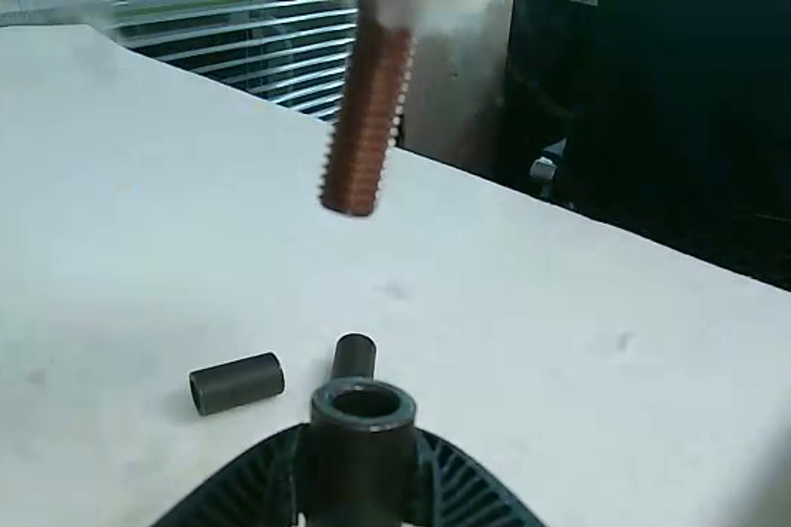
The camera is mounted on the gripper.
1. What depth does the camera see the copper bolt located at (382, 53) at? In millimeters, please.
about 85 mm
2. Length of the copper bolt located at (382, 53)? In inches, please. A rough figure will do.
about 1 in
